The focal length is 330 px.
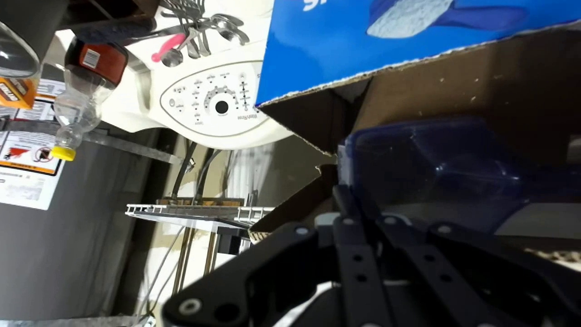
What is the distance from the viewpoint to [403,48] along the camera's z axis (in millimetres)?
187

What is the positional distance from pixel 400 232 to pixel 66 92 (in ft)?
2.249

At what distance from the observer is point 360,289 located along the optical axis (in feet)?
0.272

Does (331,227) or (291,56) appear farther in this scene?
(291,56)

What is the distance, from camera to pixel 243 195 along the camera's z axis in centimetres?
94.9

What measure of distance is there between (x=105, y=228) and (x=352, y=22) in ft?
3.460

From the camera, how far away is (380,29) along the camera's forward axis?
0.204 meters

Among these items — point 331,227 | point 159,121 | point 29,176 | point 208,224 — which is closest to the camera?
point 331,227

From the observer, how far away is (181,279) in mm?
1023

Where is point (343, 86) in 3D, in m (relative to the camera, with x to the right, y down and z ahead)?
(0.060, -0.092, 0.389)

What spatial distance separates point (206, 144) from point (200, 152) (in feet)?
1.351

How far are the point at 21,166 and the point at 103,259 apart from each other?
1.160ft

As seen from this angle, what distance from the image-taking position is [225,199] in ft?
3.173

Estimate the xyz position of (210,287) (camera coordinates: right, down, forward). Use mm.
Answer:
(-22, 33, 91)

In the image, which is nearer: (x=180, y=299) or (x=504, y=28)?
(x=180, y=299)

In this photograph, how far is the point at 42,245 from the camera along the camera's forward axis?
86.7 cm

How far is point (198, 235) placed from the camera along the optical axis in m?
1.032
